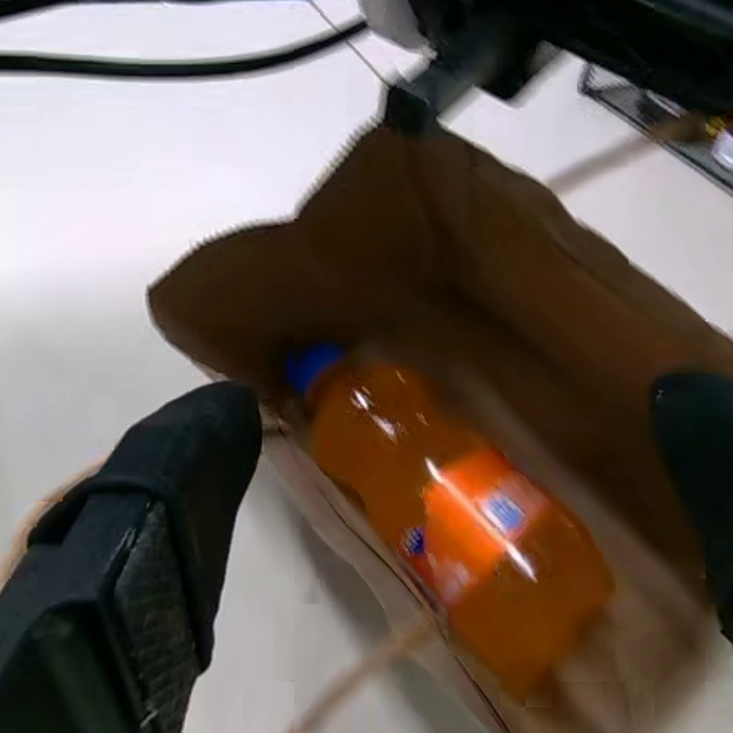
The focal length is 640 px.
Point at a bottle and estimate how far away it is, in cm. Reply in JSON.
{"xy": [499, 555], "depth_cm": 21.9}
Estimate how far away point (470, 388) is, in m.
0.308
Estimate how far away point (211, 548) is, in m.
0.079
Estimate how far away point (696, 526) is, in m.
0.087
